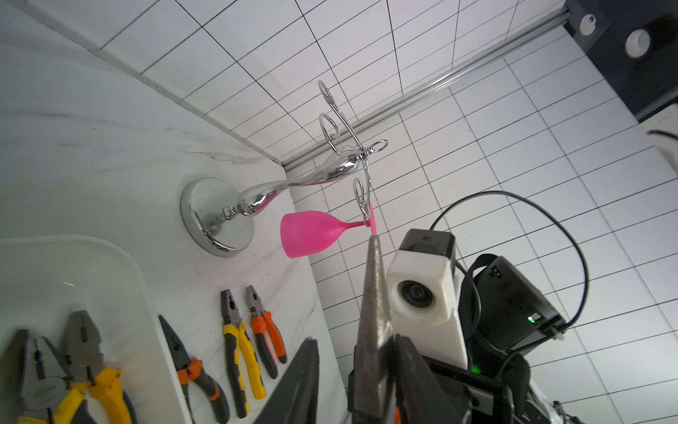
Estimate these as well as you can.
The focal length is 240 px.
please estimate depth for the point at 358,267
(in centimeters) Leave out the unit. 74.9
Which is closer to where the photo was taken from, the point at 332,402 or the point at 462,140? point at 332,402
I want to know how far the point at 109,285 is from the point at 267,233. (in centimeters) Leave out the unit. 36.2
For this image, is the point at 109,285 less than 16 centimetres away from the camera? no
Straight-line distance, the point at 358,267 to the point at 332,402 in centimeters? Leave out the unit. 33.2
Estimate the real-world distance between the point at 487,139 and the point at 462,140. (in centimeters) Leave out the unit. 6.6
